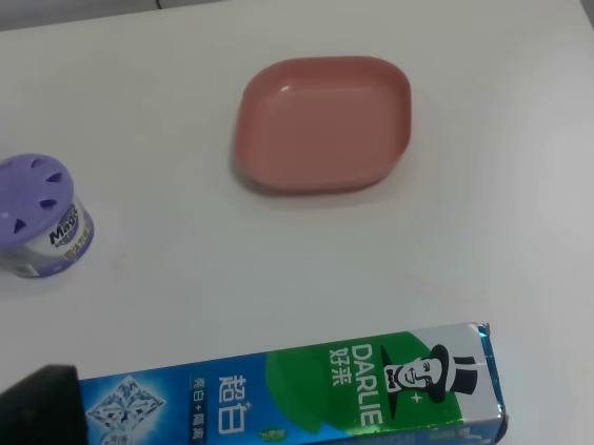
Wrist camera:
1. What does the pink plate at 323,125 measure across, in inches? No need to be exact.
6 in
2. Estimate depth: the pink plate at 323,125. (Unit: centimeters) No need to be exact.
52 cm
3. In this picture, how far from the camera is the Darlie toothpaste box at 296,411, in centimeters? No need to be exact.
34 cm
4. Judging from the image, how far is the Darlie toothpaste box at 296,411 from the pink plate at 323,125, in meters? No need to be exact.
0.26 m
